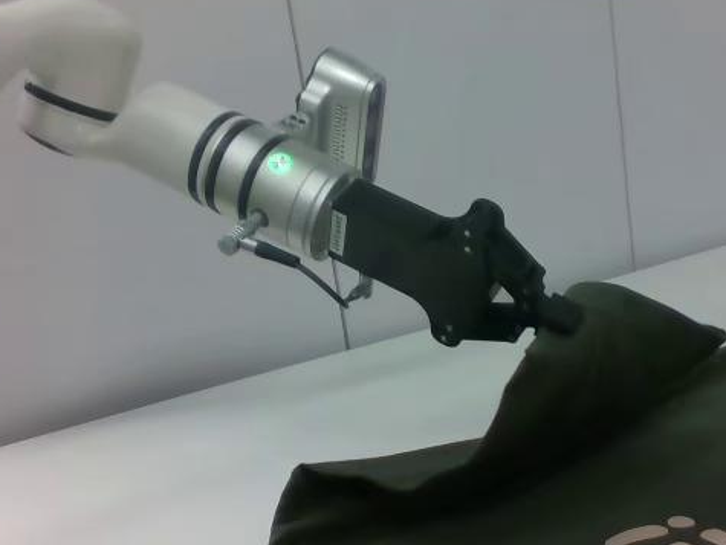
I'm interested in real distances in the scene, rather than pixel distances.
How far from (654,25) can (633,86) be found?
0.07m

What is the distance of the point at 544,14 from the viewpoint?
1.03 meters

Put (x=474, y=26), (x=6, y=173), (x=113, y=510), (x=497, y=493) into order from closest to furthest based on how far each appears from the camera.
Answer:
(x=497, y=493), (x=113, y=510), (x=6, y=173), (x=474, y=26)

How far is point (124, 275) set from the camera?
0.88 metres

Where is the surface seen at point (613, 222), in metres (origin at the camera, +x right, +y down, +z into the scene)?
(0.299, -0.060, 1.098)

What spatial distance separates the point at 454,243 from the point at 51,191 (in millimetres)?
482

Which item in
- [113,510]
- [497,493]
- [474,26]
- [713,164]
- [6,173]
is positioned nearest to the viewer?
[497,493]

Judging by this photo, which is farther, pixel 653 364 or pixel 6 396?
pixel 6 396

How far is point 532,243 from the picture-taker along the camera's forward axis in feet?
3.47

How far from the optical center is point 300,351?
0.96 meters

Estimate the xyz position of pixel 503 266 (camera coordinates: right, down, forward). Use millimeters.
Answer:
(77, -3, 507)

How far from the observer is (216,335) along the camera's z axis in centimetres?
91.9

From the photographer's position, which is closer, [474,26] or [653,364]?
[653,364]

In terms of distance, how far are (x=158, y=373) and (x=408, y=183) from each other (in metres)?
0.32

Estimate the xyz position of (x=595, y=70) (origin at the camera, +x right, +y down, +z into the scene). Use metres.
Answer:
(0.266, -0.231, 1.065)

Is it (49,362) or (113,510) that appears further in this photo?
(49,362)

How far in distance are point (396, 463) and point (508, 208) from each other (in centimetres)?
50.7

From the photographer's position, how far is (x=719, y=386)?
65.5 centimetres

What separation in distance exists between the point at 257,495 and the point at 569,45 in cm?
66.6

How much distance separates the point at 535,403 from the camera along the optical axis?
0.54 meters

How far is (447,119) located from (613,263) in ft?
0.92

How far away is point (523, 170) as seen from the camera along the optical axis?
1.04m

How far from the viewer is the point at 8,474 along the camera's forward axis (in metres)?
0.74
